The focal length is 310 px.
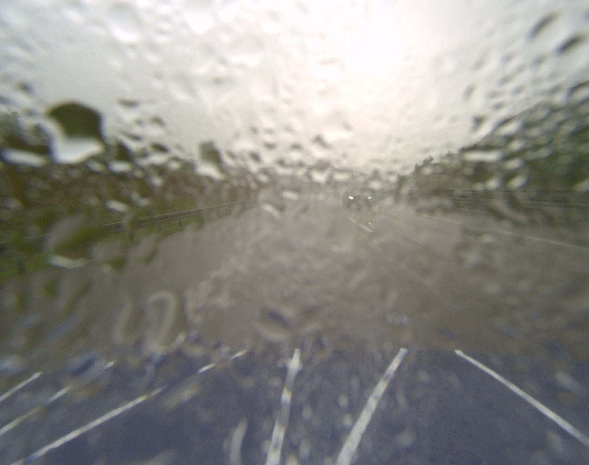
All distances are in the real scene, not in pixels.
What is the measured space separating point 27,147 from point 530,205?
83.7 feet

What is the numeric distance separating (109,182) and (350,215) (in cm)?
1571

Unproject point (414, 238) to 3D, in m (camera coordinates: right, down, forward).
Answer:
(3.86, 0.15, 10.07)

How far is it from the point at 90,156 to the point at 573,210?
2679 cm

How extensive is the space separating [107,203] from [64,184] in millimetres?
2175

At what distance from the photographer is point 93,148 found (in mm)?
21216

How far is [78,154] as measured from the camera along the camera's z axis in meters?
19.2

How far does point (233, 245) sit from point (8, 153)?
43.8ft

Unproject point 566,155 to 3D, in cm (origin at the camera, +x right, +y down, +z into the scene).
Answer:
(3759, -1076, 4139)

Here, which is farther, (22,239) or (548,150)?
(548,150)

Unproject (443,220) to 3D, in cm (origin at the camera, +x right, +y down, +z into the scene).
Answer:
(724, -64, 1506)

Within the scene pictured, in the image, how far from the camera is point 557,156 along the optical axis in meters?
43.5

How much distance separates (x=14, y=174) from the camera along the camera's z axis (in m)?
14.2

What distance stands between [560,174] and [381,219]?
40.2m

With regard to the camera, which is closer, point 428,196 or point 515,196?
point 515,196

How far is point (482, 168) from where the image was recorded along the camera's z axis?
2520 inches

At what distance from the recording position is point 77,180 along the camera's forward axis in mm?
17482

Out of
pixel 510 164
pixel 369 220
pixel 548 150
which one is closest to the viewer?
pixel 369 220

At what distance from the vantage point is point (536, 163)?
154 ft

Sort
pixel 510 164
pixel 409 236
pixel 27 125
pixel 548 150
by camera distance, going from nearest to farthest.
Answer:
pixel 409 236 < pixel 27 125 < pixel 548 150 < pixel 510 164

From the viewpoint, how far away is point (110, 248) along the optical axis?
36.8 ft

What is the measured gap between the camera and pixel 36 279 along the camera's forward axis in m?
6.79

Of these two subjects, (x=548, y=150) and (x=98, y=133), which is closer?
(x=98, y=133)
